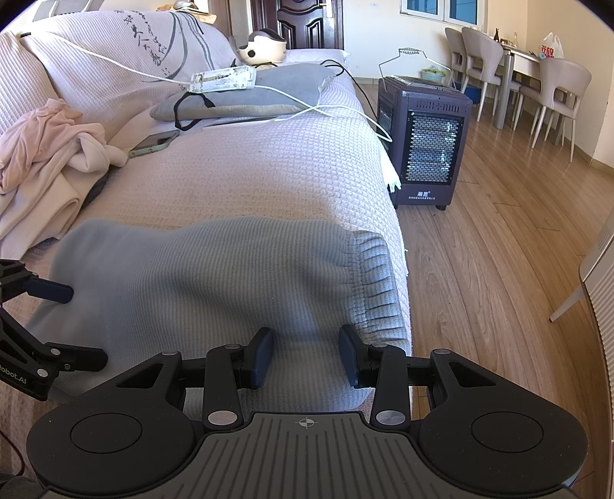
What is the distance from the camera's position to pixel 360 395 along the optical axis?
0.146 meters

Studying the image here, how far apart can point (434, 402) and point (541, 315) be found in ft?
2.681

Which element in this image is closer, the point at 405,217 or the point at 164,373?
the point at 164,373

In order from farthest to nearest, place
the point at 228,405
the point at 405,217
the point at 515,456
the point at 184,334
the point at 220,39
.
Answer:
the point at 220,39, the point at 405,217, the point at 184,334, the point at 228,405, the point at 515,456

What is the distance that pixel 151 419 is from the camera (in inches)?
1.95

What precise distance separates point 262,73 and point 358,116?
0.226 m

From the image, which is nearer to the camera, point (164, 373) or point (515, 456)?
point (515, 456)

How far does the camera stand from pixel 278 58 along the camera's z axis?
128.5 cm

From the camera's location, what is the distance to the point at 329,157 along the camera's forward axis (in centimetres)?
33.9

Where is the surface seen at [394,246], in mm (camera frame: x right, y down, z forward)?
(91, -17, 292)

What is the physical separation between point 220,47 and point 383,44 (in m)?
2.256

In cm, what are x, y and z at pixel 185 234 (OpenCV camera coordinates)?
(-8.3, -1.9, 18.0)

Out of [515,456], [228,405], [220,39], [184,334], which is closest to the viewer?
[515,456]

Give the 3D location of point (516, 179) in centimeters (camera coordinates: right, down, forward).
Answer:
(107.5, -42.7, 113.9)

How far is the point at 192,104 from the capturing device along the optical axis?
500 mm

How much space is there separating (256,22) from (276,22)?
235 mm

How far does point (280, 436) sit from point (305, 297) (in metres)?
0.113

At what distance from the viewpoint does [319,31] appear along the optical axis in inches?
98.02

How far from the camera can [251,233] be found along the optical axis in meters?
0.177

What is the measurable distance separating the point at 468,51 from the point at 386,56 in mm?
1100

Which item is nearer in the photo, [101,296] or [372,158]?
[101,296]

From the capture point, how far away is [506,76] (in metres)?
1.481

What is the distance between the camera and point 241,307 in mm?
159
